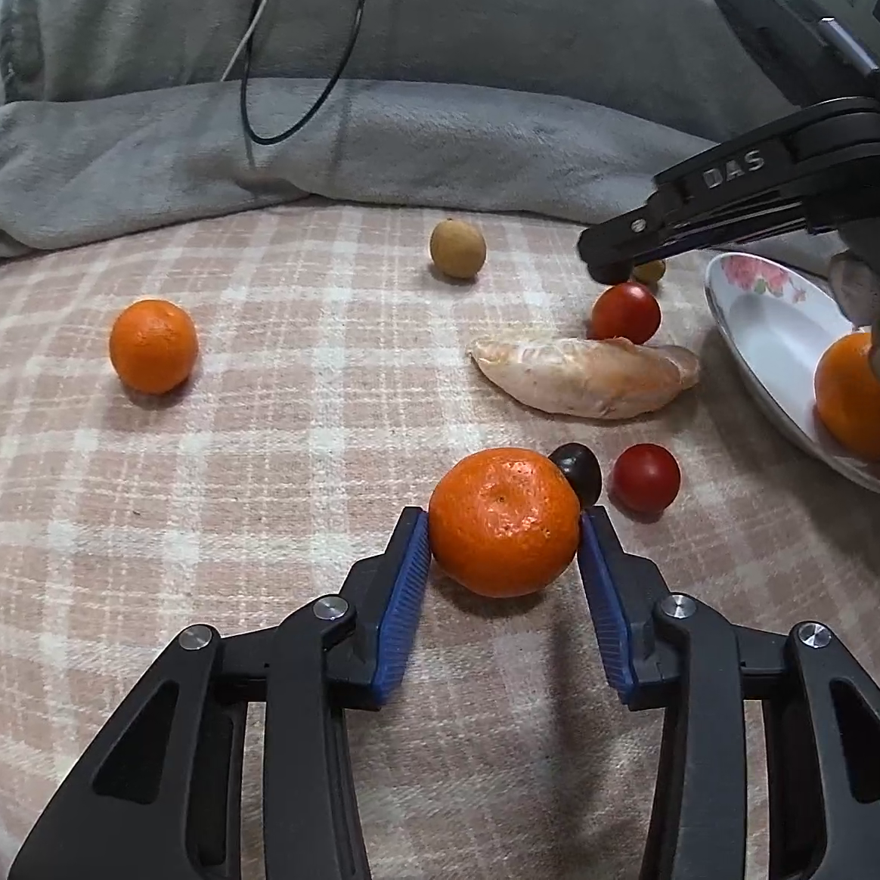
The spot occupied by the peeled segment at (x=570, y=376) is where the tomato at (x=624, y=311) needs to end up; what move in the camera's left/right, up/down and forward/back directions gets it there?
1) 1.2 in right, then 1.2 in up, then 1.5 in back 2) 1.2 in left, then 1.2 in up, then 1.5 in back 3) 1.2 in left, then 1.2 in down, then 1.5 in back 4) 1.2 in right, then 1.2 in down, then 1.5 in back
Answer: 3
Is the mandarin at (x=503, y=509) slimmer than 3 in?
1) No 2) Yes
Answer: 2
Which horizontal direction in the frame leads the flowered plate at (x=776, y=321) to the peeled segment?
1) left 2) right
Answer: 1
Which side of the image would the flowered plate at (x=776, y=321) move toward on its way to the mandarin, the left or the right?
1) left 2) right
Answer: 1
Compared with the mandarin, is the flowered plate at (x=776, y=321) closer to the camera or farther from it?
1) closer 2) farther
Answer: 2
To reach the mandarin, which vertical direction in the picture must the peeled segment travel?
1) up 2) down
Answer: 2
